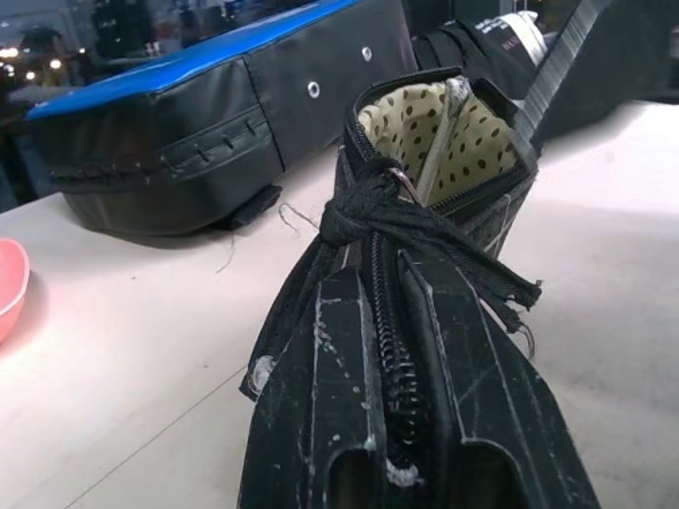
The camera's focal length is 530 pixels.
From the lens, point <130, 178> is about 0.377 m away.
The pouch at <442, 150> appears at a camera distance of 0.174 m.
Weighing point <166, 387> against point <163, 155> for camera distance, the nearer is point <166, 387>.
Comparing point <4, 422> and point <376, 186>, the smaller distance from the camera belongs to point <376, 186>.
Point <162, 298> appears at a camera distance of 0.339 m.
Measured from the camera, point <387, 186> is 0.110 m away.
